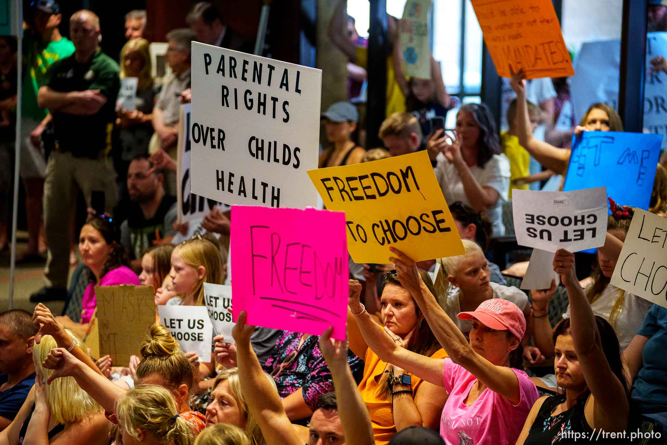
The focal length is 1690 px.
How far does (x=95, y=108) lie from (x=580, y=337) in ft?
34.0

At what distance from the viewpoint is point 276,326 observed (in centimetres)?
537

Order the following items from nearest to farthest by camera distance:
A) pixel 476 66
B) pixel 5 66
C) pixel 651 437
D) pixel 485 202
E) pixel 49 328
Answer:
pixel 651 437, pixel 49 328, pixel 485 202, pixel 5 66, pixel 476 66

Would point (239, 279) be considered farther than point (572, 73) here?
No

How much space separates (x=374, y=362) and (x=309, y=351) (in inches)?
25.8

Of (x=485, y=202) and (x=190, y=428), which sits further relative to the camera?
(x=485, y=202)

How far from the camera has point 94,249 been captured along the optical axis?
12305 mm

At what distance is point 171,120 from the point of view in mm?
15820

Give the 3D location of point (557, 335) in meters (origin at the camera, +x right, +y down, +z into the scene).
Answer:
(0.84, 0.42, 6.35)

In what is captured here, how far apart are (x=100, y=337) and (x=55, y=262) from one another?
7.40 metres

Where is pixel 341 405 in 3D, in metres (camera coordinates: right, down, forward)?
(0.02, 0.52, 4.83)

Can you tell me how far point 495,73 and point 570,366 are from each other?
12639mm

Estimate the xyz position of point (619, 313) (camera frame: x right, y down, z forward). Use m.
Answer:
(1.41, 0.45, 8.33)

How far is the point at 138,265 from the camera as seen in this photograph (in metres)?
13.4

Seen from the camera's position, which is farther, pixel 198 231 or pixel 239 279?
pixel 198 231

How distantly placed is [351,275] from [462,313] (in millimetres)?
5210

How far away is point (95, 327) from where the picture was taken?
10508 mm

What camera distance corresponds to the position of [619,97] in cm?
1209

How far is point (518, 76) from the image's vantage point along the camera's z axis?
10617mm

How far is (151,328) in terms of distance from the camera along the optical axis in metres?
7.91

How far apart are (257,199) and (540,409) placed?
1924 mm

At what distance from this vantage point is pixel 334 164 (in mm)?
13719

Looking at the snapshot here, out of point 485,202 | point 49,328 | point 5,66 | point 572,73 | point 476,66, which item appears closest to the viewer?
point 49,328
